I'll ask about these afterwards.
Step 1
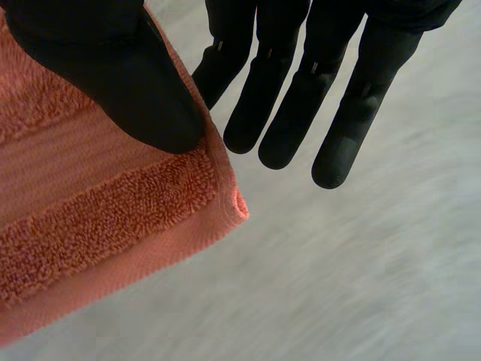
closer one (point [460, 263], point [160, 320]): point [160, 320]
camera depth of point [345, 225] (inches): 21.5
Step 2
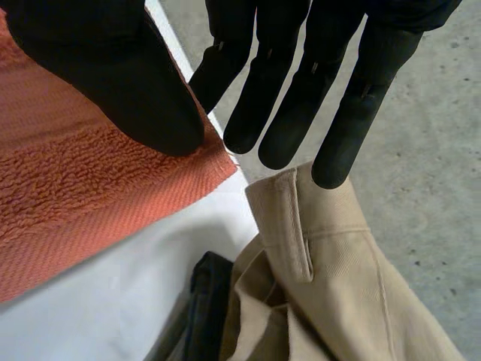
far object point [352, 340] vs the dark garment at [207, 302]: dark garment at [207, 302]
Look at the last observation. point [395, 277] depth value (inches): 5.4
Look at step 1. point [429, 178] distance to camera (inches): 22.6
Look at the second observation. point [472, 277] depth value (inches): 19.3
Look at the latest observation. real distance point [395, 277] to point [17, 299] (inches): 7.0
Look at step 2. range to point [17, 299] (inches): 5.4
